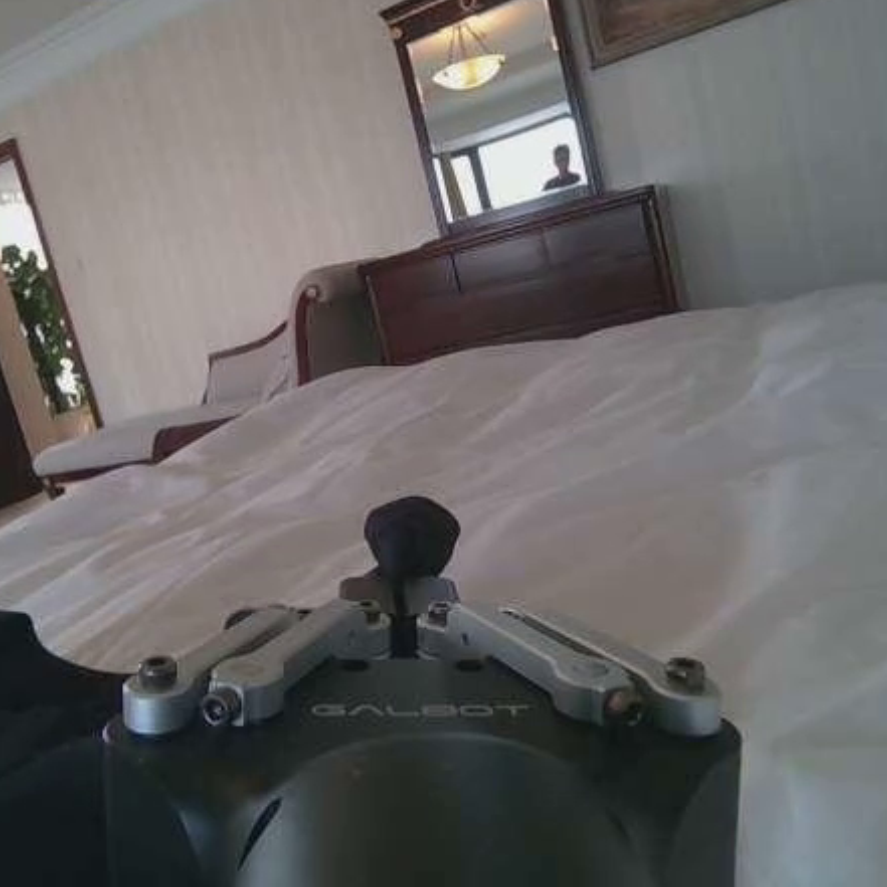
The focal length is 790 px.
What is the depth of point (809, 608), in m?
0.36
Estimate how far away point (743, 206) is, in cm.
295.5
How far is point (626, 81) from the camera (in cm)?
301.6
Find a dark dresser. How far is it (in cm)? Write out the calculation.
Pixel: (580, 268)
Endpoints: (376, 318), (668, 245)
Size in pixels = sqrt((668 - 376)^2 + (318 - 245)^2) = 301 px
Physical size: about 112.4 cm
Distance from the camera = focal length * physical size / size in pixels = 790 * 112.4 / 301 = 295.0 cm
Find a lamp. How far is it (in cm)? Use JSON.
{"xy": [469, 71], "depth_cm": 321.5}
